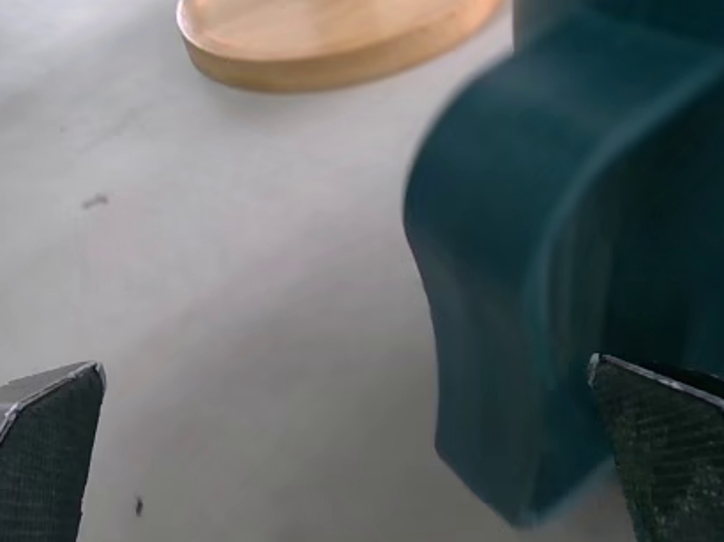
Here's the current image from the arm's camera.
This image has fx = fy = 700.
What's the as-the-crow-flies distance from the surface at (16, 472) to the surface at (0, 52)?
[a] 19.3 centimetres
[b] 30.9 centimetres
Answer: [b]
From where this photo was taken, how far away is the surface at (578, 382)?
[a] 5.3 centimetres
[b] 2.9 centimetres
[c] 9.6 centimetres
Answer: [c]
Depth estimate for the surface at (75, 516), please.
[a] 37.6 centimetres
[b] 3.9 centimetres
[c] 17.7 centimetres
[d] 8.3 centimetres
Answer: [d]
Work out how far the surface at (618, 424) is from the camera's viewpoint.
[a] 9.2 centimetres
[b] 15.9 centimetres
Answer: [a]
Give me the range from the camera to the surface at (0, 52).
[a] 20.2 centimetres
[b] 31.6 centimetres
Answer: [b]
